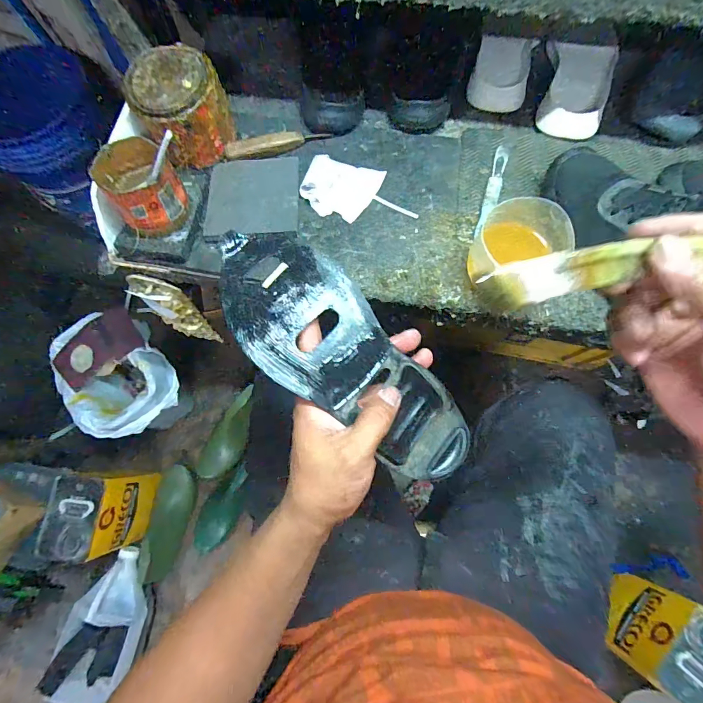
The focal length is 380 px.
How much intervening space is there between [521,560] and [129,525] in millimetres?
835

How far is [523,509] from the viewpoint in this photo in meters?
0.460

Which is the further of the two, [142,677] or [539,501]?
[539,501]

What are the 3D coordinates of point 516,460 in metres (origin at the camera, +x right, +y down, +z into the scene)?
(0.218, 0.143, 0.496)

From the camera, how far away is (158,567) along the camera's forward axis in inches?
35.55

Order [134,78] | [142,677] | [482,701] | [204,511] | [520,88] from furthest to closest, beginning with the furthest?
[204,511], [520,88], [134,78], [142,677], [482,701]

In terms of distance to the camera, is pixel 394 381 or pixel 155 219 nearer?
pixel 394 381

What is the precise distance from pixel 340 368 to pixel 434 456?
12.6 cm

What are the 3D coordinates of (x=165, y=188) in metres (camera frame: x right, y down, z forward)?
(-0.206, -0.181, 0.418)

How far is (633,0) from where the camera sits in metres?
0.339

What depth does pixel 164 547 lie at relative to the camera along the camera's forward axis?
91.8cm

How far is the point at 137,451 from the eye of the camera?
89.8 centimetres

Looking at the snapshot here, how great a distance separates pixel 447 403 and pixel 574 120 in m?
0.428

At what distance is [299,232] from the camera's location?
0.478 meters

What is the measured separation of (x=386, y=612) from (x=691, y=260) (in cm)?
36.1

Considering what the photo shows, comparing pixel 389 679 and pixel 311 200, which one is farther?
pixel 311 200

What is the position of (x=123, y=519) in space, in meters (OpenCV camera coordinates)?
(-0.498, 0.367, 0.820)

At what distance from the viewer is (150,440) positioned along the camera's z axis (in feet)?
3.030

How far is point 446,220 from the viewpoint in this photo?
0.479m

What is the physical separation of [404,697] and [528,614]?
0.214m

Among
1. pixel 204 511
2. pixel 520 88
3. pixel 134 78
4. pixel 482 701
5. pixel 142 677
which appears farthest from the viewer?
pixel 204 511

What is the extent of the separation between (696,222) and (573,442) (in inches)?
14.61

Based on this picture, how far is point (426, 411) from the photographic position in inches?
12.58
